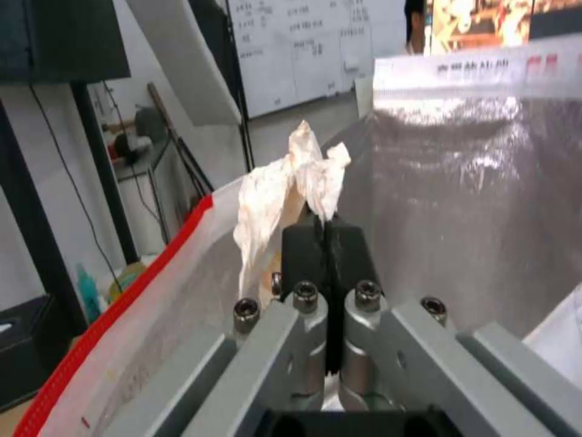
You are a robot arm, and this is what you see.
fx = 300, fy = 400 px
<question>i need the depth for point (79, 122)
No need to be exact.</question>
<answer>In camera coordinates, point (79, 122) has a depth of 4 feet.</answer>
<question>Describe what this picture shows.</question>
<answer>A gripper with gray metal links and black fingers is at a crumpled whitish tissue, with a shiny gray sheet-like surface, a red-edged pale material and a cluttered room behind it.</answer>
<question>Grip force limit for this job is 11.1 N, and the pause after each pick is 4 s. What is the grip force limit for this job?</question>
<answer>The grip force limit is 11.1 N.</answer>
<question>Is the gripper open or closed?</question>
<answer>Closed, or nearly so</answer>
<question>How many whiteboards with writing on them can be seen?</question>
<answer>There is one whiteboard with writing on it.</answer>
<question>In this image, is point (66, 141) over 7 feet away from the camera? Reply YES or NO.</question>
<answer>NO</answer>
